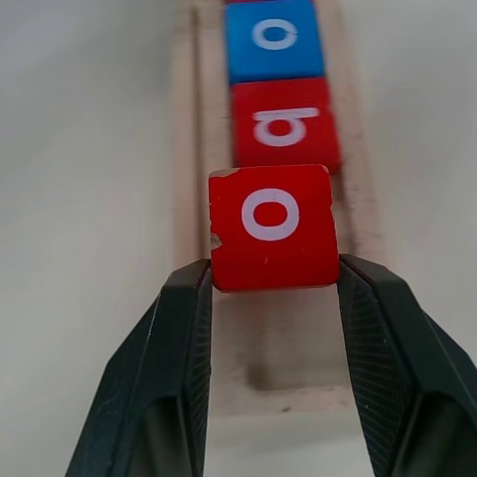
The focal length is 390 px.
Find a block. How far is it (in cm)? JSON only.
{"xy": [272, 229], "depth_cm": 9.5}
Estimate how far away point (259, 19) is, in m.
0.13
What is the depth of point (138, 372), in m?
0.06
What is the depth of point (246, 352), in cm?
10.6
